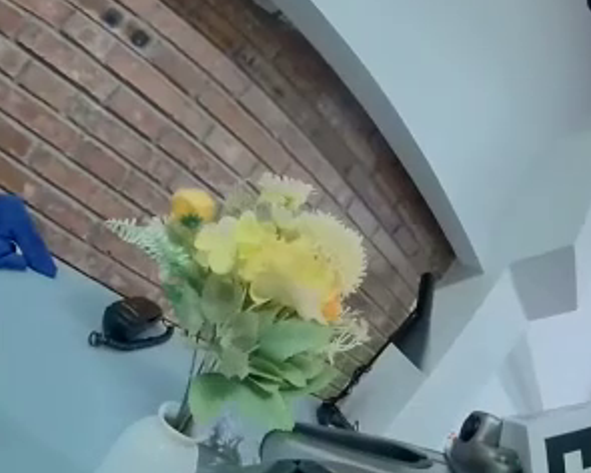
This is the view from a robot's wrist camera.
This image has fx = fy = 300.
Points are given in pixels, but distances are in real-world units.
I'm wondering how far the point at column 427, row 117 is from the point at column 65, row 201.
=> 78.8 cm
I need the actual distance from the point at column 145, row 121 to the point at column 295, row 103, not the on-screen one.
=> 32.1 cm
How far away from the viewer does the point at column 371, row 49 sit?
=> 59.1 cm
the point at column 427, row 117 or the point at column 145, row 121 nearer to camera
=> The point at column 145, row 121
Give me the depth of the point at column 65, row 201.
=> 51.5 cm
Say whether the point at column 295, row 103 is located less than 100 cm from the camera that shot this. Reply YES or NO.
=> YES
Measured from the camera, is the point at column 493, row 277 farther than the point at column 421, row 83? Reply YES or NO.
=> YES
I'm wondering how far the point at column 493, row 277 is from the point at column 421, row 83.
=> 61.5 cm
